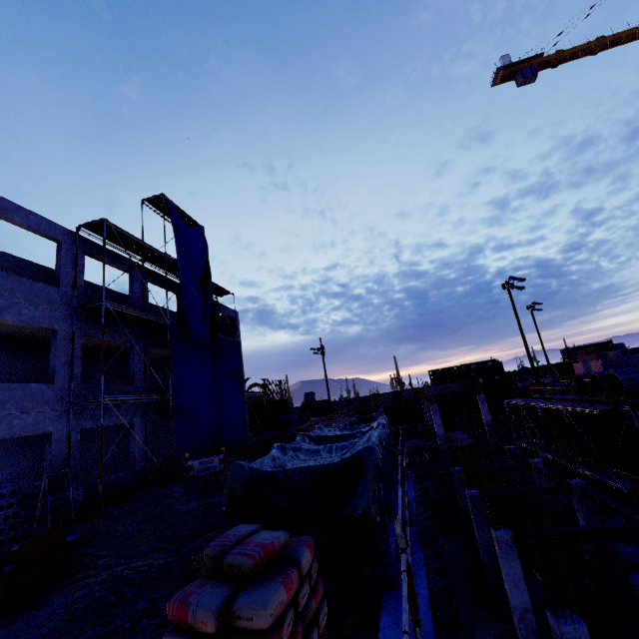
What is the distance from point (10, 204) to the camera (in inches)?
483

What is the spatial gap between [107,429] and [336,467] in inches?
762

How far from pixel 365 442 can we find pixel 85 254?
16.1 m

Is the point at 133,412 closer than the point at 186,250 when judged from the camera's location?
Yes

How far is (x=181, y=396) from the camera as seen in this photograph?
16.9 meters

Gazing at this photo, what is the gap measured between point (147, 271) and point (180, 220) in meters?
3.78

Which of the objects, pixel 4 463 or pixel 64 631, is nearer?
pixel 64 631

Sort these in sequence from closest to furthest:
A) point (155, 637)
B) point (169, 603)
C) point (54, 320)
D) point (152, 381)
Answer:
point (169, 603) → point (155, 637) → point (54, 320) → point (152, 381)

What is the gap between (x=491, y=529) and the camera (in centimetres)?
1253

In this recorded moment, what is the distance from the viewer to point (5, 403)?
35.4 feet

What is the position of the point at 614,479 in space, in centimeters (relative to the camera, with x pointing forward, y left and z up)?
(1805, -1667, -905)

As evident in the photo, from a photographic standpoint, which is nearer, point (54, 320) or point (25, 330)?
point (54, 320)

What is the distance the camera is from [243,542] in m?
3.22

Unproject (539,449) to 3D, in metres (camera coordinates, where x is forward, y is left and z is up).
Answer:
(27.09, -18.67, -11.05)

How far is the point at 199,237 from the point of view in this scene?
21812 millimetres

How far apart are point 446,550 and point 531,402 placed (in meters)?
14.1

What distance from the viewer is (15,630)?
16.2ft

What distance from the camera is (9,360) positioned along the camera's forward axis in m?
14.7

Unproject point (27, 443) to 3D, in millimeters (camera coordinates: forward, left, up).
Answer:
(14688, 13425, -5714)

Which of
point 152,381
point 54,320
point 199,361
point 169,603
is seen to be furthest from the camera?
point 152,381

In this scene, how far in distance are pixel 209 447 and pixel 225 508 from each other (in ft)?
49.0

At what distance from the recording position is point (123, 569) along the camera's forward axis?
5996 mm

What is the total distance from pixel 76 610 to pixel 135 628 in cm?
157
